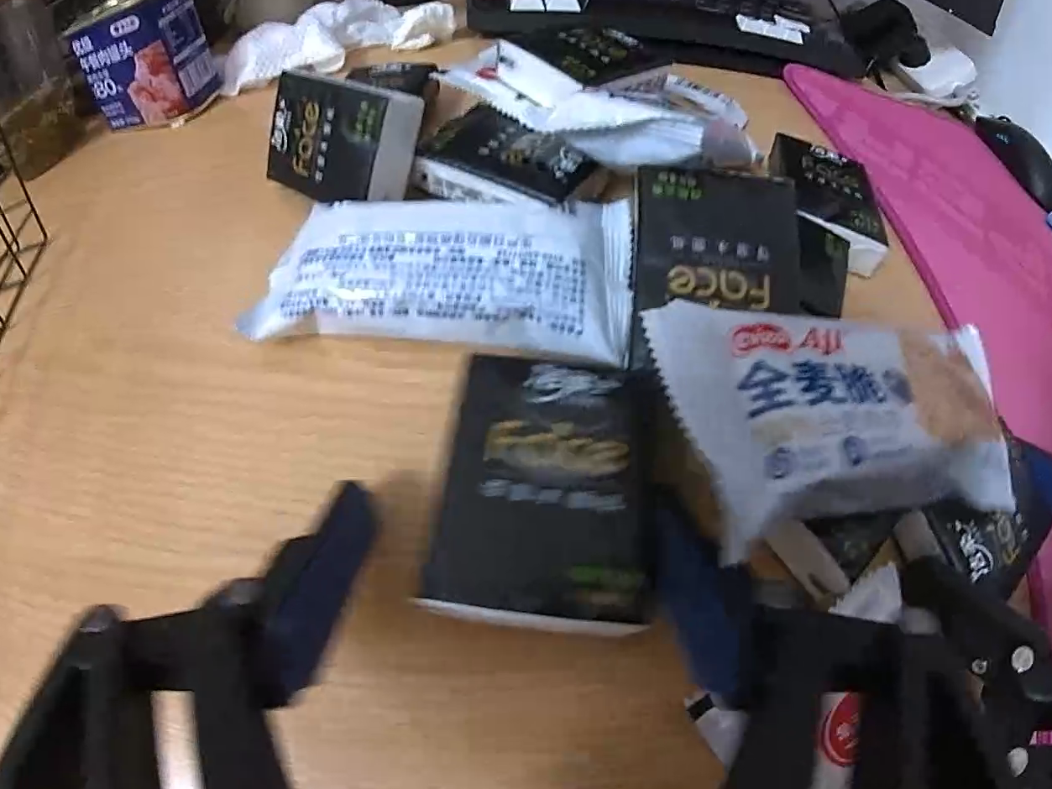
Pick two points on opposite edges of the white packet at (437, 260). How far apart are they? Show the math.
True size ~ 4.0 cm
Edge pixels: (432, 339), (441, 201)
Size in the image = sqrt((441 - 432)**2 + (339 - 201)**2) = 138 px
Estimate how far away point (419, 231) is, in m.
0.14
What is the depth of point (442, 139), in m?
0.18
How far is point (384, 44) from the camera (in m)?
0.29
